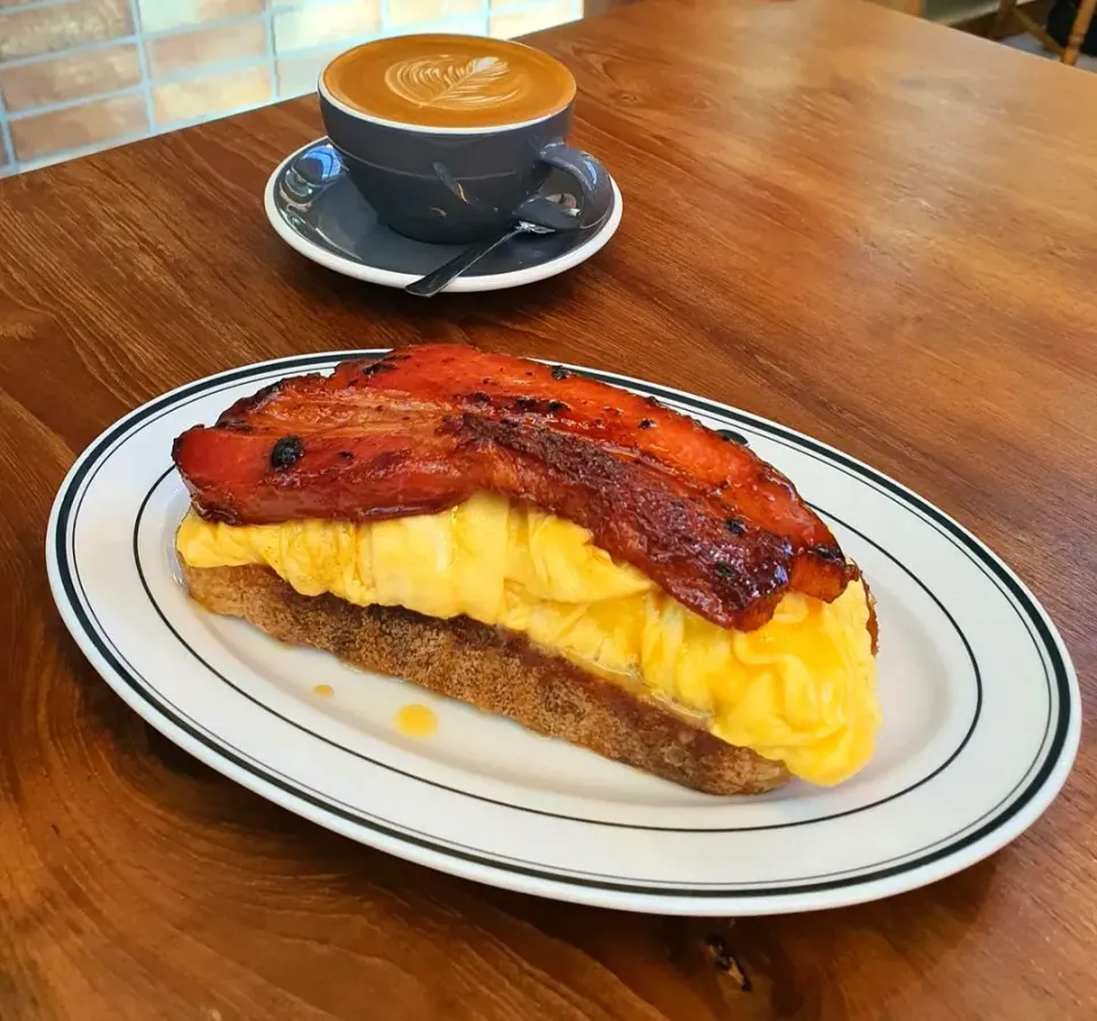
Which one is more in the foreground, the slice of toast or the coffee cup at (456,135)? Answer in a sentence.
Answer:
Depth-wise, of the slice of toast and the coffee cup at (456,135), the nearer is the slice of toast.
real length of the white oval plate? [mm] Answer in a sentence.
Answer:
From one end to the other, the white oval plate is roughly 281 millimetres.
Please, the length of the white saucer? [mm] Tell me briefly.
Answer:
The estimated length of the white saucer is 135 millimetres.
